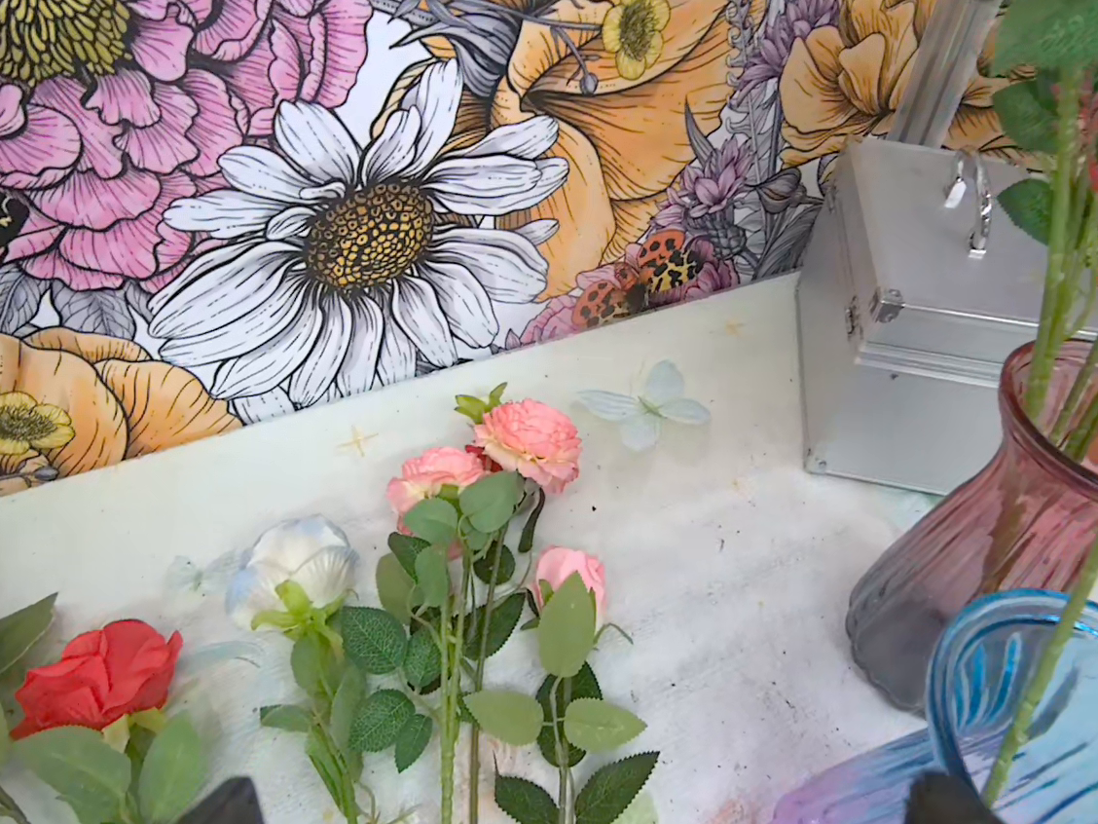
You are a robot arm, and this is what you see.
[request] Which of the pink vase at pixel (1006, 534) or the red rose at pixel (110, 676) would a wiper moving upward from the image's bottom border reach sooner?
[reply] The red rose.
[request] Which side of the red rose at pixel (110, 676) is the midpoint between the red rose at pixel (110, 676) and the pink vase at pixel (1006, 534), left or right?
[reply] Right.
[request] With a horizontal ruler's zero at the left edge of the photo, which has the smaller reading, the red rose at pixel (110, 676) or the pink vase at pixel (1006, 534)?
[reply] The red rose.
